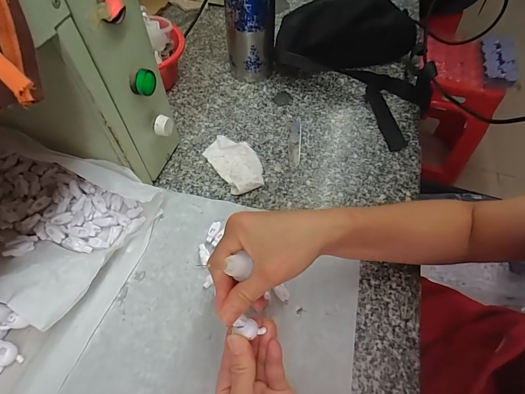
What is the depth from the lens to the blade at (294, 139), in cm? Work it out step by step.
Opposite edges: (295, 118), (293, 167)
Real size across the line of sight ~ 7.7 cm
Size in the image = sqrt((295 - 293)**2 + (167 - 118)**2) = 49 px
Focal length ~ 310 px
Depth = focal length * real size / size in the image = 310 * 7.7 / 49 = 48.7 cm
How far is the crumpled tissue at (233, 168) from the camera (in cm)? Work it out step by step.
Opposite edges: (217, 136), (255, 188)
Real size across the line of sight ~ 9.5 cm
Size in the image = sqrt((255 - 217)**2 + (188 - 136)**2) = 64 px
Depth = focal length * real size / size in the image = 310 * 9.5 / 64 = 46.0 cm
